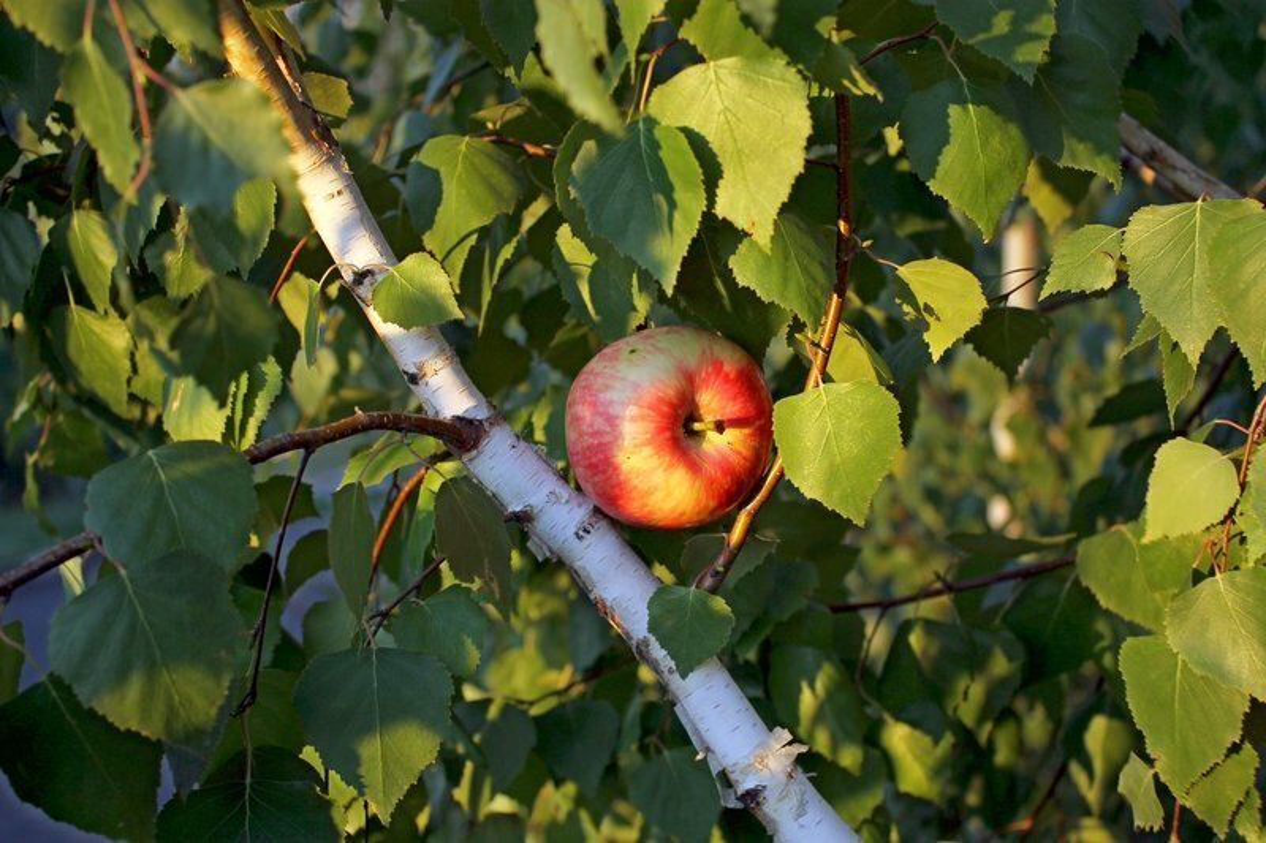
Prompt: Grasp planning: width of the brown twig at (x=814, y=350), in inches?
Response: 0.3 inches

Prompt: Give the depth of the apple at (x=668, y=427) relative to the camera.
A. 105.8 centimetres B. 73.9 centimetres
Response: B.

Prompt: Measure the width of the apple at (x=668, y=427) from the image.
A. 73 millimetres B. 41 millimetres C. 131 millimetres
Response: A.

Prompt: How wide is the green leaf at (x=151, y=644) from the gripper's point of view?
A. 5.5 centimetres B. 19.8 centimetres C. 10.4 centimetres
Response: A.

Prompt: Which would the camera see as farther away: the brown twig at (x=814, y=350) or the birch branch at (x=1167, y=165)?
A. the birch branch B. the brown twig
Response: A.

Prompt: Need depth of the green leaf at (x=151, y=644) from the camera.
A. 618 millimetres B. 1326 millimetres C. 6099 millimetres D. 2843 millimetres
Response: A.

